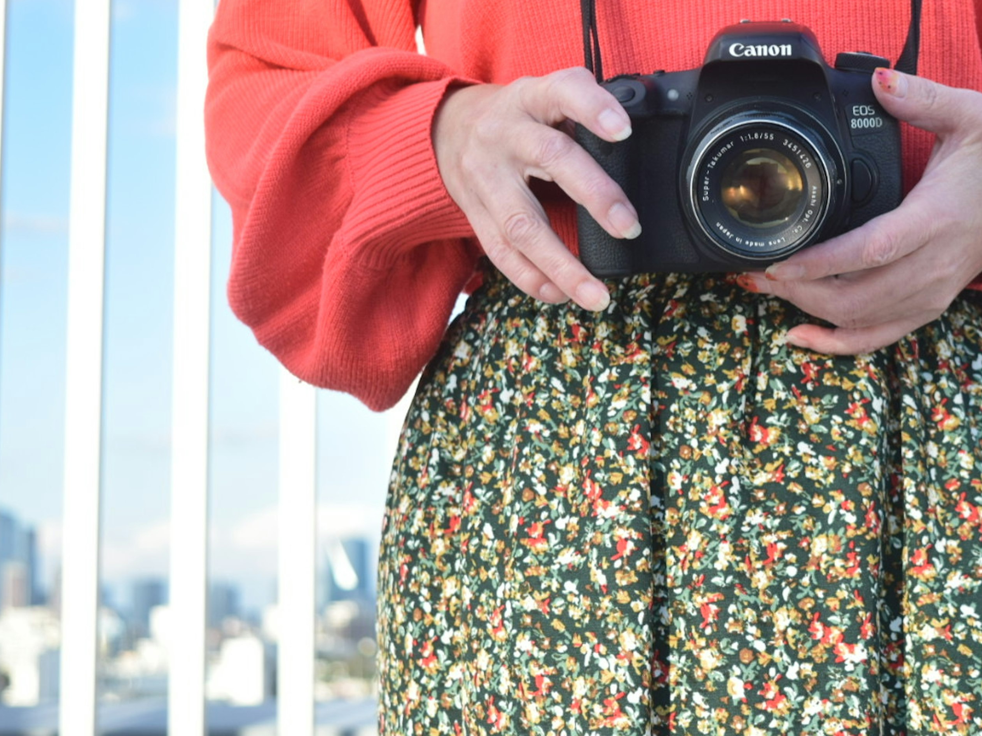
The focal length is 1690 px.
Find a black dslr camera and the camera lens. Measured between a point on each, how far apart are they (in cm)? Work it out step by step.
Black dslr camera: pixel (744, 156), depth: about 66.3 cm
Camera lens: pixel (759, 184), depth: about 66.3 cm
Offset across the image: about 1.3 cm
Depth offset = 66.3 - 66.3 = 0.0 cm
Straight-line distance = sqrt(offset across the image^2 + depth offset^2) = sqrt(1.3^2 + 0.0^2) = 1.3 cm
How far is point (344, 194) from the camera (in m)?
0.76
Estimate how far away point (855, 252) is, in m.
0.65
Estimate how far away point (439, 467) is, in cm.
75.1
